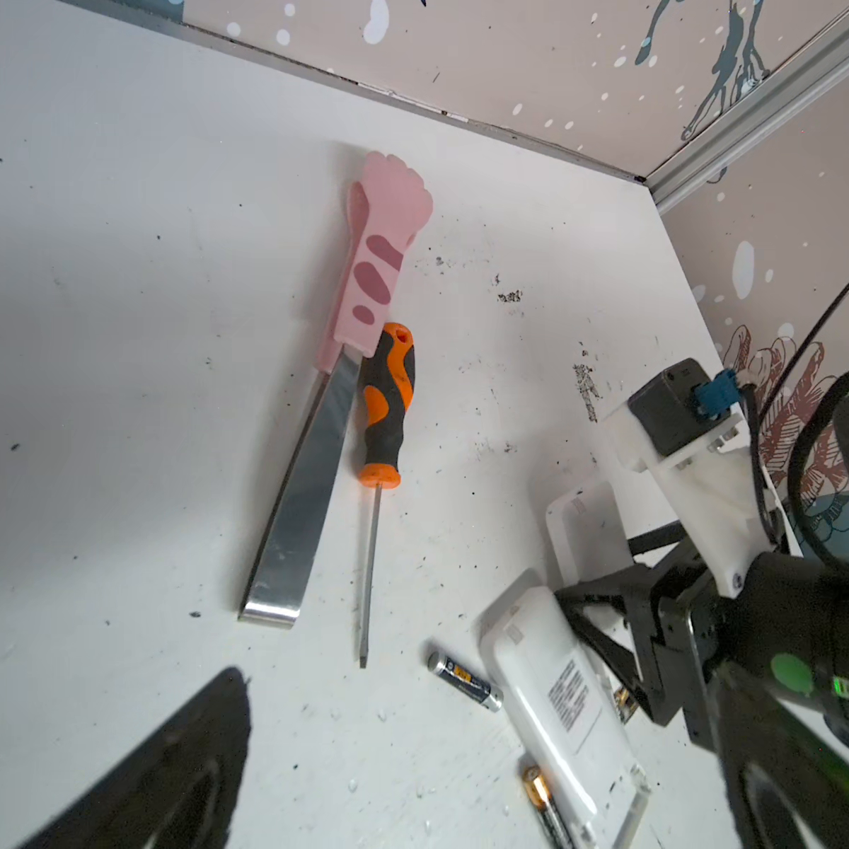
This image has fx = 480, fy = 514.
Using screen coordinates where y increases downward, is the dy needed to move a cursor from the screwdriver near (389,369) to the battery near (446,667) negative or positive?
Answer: Positive
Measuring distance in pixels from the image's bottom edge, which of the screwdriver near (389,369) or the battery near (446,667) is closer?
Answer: The battery
